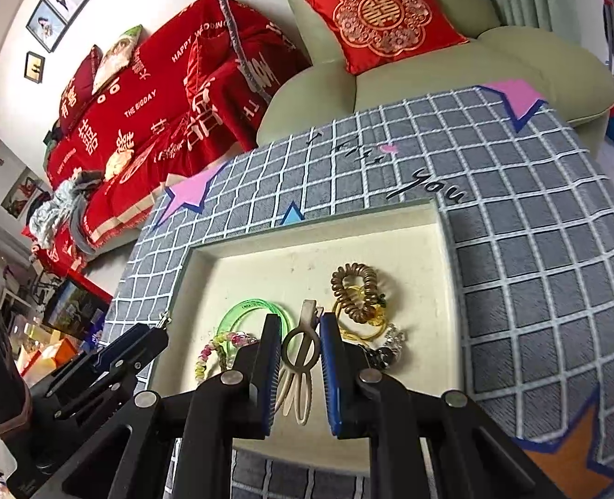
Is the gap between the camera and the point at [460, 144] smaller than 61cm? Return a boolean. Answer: True
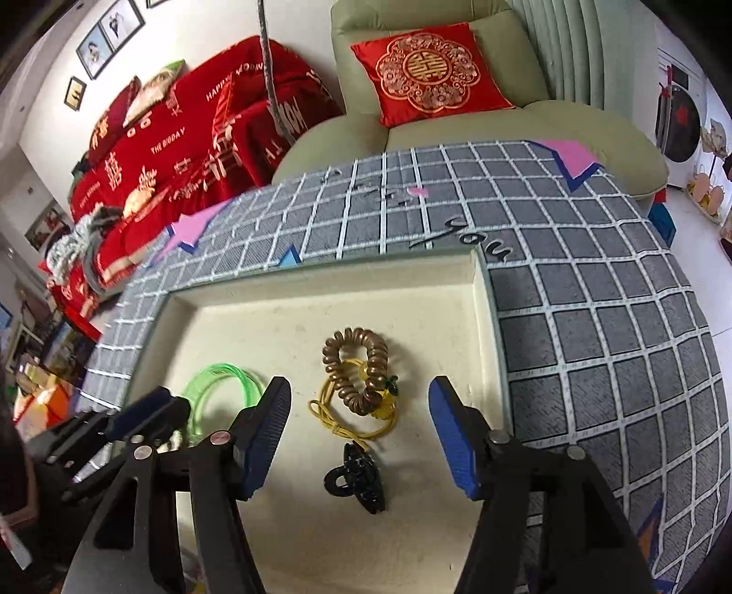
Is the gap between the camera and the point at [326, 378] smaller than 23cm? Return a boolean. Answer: True
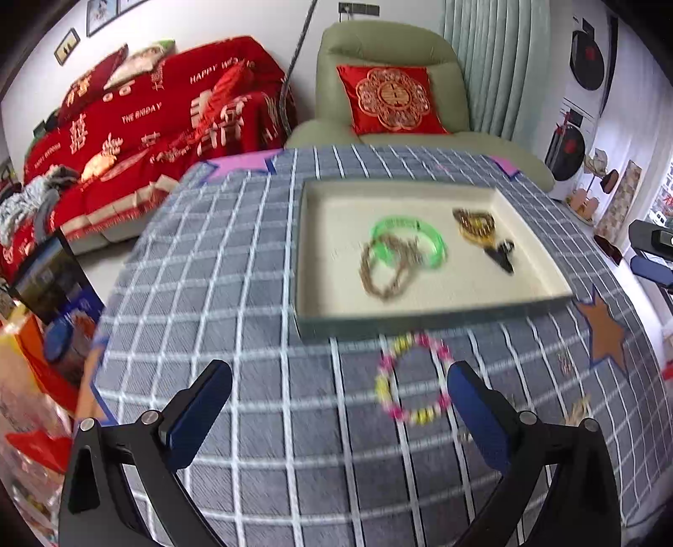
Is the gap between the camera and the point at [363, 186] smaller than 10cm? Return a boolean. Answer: False
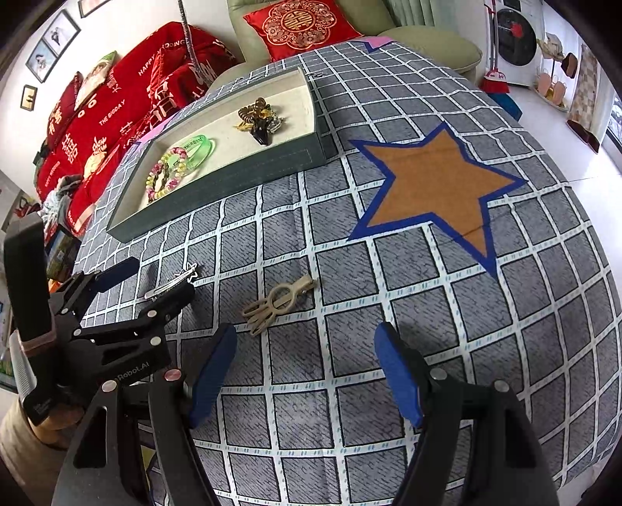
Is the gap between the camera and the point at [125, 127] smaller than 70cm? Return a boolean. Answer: False
